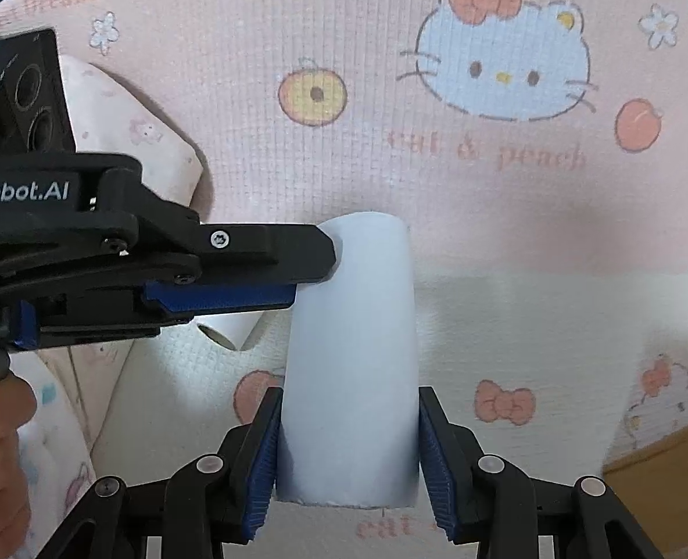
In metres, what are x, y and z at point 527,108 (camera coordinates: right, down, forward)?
(0.179, -0.170, 0.289)

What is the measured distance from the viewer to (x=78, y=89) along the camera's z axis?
262 millimetres

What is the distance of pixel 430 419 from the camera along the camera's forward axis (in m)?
0.101

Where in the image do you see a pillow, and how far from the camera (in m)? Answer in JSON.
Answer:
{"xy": [124, 131], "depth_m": 0.291}

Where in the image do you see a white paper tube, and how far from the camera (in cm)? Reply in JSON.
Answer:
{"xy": [350, 352], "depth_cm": 11.0}

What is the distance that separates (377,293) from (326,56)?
27.3 cm

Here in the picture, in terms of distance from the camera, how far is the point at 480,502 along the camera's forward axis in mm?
67

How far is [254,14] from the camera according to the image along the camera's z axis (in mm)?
260

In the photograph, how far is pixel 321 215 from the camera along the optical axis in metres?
0.391

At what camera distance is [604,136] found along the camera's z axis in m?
0.284

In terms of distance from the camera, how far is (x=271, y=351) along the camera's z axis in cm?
34.2

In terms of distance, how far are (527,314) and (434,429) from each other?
0.316 metres

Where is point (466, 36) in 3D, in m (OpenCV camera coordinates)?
(0.111, -0.222, 0.256)

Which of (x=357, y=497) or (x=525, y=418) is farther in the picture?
(x=525, y=418)

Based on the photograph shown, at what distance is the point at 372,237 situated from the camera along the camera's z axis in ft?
0.426

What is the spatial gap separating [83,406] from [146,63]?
35.7cm

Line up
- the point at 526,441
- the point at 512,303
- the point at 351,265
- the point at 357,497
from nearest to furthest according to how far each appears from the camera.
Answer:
the point at 357,497, the point at 351,265, the point at 526,441, the point at 512,303

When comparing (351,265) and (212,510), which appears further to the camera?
(351,265)

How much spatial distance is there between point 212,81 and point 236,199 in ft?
0.439
